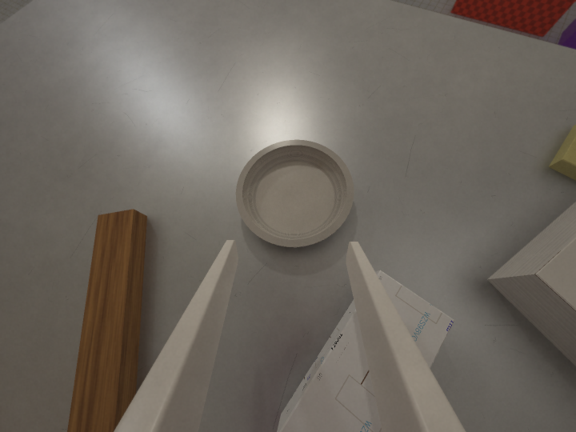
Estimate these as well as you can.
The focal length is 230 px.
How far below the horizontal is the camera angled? about 70 deg
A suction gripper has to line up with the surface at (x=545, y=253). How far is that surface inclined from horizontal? about 90 deg
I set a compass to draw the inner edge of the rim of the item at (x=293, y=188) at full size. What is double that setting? about 2.9 inches
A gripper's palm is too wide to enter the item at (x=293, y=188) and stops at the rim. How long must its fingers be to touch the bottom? about 0.5 inches
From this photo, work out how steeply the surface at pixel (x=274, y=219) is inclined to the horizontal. about 0 deg
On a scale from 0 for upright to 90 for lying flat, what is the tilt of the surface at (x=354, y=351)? about 90 deg
